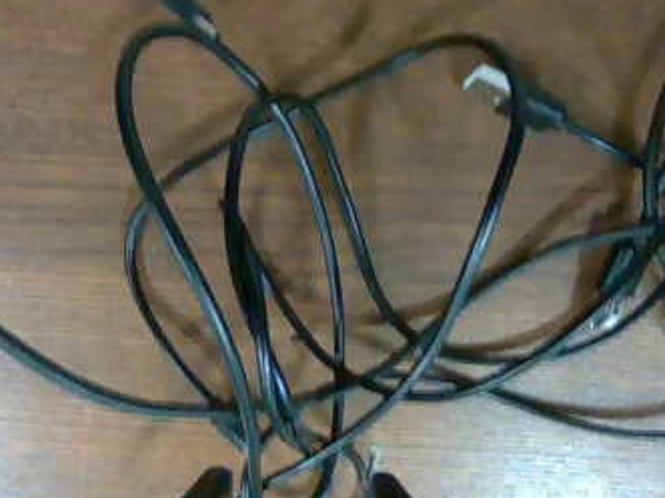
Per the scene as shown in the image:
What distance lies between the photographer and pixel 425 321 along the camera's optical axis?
0.723 feet

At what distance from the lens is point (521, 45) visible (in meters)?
0.202

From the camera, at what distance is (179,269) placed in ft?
0.689

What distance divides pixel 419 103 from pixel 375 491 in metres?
0.142

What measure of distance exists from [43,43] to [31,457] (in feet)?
0.457

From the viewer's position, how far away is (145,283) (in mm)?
210

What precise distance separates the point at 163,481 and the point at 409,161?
0.463 ft

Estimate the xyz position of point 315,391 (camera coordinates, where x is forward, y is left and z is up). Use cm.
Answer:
(22.3, 0.6, -4.9)

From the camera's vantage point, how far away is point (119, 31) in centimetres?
19.2

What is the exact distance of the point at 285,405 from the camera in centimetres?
21.7

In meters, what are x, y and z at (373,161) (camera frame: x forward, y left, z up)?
(0.206, -0.013, 0.027)

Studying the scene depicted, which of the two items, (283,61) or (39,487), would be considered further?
(39,487)

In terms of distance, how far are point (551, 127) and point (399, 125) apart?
0.048 meters

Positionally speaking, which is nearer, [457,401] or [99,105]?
[99,105]

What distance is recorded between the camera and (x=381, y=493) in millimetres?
86

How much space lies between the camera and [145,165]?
201 millimetres

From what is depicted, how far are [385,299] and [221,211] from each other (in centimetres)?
6.1

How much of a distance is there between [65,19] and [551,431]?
0.693ft

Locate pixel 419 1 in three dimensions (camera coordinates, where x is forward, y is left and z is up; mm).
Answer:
(196, -26, 74)

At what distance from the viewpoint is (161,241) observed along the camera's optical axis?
0.208 m
